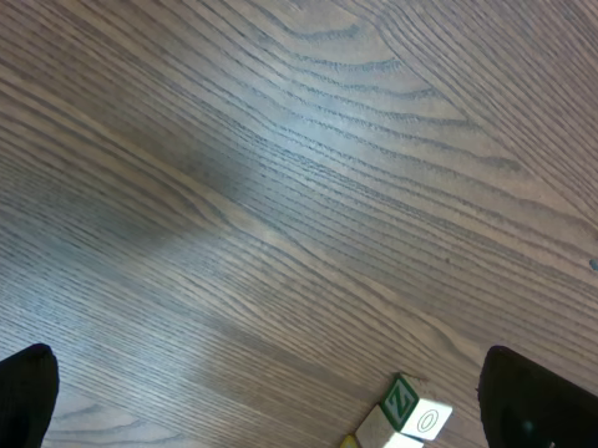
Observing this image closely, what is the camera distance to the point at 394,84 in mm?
245

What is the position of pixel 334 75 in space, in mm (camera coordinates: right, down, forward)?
(20, -85, 234)

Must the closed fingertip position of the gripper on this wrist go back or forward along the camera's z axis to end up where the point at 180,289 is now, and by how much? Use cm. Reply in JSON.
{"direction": "forward", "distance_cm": 15.0}

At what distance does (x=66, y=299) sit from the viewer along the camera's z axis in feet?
0.746

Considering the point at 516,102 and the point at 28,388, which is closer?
the point at 28,388

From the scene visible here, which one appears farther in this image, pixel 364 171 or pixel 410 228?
pixel 410 228

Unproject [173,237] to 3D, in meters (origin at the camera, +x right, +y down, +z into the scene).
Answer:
(-0.074, 0.008, 0.235)

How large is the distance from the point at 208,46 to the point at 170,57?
0.021m

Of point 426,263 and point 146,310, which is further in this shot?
point 426,263

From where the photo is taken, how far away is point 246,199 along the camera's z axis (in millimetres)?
240

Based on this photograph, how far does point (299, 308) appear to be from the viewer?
0.891 ft

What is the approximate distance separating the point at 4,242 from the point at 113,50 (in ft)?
0.397

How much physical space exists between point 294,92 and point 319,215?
76 millimetres

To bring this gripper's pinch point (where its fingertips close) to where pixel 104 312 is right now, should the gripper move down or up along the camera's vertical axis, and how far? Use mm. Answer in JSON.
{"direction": "down", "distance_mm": 20}

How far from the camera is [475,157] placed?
0.274 m

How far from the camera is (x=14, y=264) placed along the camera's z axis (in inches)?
8.42

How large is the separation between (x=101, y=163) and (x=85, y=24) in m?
0.070

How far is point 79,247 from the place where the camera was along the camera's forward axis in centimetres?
22.1

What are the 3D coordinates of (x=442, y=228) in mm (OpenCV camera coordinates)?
(97, 3, 284)

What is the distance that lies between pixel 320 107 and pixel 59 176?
0.495ft

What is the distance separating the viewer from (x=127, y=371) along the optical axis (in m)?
0.252

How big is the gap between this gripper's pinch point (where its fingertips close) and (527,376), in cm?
5.5

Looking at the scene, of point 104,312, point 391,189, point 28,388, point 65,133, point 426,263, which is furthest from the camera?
point 426,263

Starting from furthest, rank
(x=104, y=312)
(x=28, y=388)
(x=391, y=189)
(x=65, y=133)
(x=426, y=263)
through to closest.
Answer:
1. (x=426, y=263)
2. (x=391, y=189)
3. (x=104, y=312)
4. (x=65, y=133)
5. (x=28, y=388)

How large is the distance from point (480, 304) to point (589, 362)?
0.135 m

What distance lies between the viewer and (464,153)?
27.1 centimetres

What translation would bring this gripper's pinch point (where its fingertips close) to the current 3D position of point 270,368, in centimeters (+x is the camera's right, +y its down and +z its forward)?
(-1.0, 6.7, 18.5)
